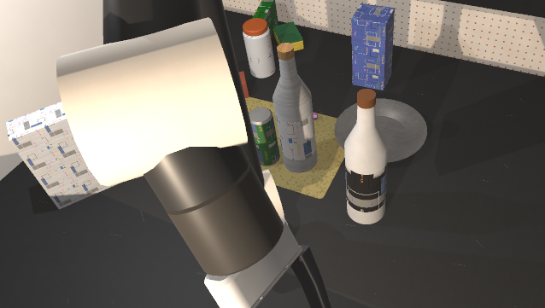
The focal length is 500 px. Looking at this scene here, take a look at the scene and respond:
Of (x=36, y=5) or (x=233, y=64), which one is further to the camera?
(x=36, y=5)

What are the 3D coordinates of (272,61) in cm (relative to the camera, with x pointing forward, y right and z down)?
(131.2, 0.2, -24.4)

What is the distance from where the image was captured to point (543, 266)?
86.5cm

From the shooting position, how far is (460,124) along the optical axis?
3.691ft

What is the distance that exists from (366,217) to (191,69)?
2.321ft

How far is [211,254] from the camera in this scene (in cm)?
36.6

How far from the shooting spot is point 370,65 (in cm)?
120.0

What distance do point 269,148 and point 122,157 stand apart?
0.754 m

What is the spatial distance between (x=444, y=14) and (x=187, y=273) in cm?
89.3

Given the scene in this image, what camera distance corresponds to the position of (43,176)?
1041 mm

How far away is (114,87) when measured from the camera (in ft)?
1.025

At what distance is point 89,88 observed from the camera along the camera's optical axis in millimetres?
312

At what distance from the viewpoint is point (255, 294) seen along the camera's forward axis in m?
0.386

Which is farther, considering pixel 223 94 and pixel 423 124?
pixel 423 124

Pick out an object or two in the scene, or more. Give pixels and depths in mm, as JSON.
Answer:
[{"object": "can", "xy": [265, 136], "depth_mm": 1045}, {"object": "bottle", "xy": [366, 164], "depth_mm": 849}, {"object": "sponge", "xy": [289, 35], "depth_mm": 1396}, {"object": "jar", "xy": [259, 48], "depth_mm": 1258}]

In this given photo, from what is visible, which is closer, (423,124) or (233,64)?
(233,64)

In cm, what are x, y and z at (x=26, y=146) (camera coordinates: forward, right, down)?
(98.1, -46.6, -1.5)

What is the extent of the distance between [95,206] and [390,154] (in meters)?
0.647
